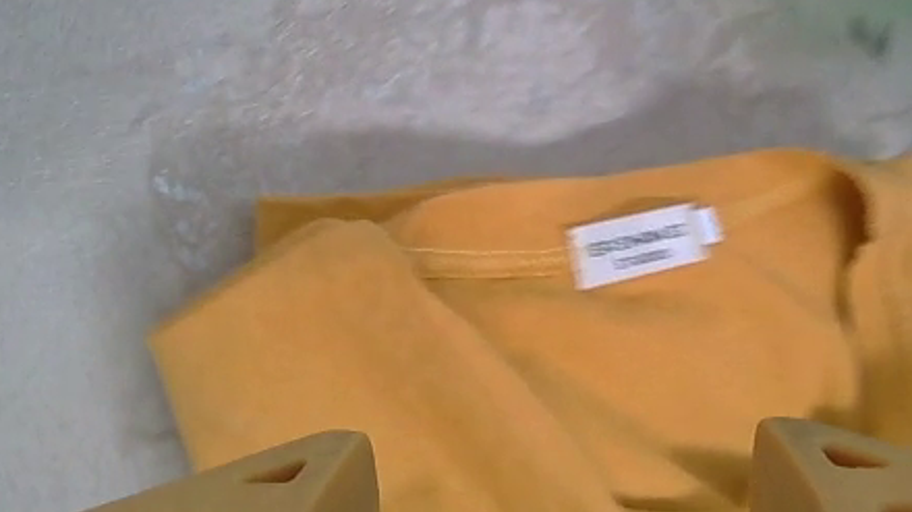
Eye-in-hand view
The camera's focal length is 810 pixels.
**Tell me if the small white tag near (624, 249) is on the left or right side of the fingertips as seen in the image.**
Right.

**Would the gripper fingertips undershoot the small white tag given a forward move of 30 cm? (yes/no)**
No.

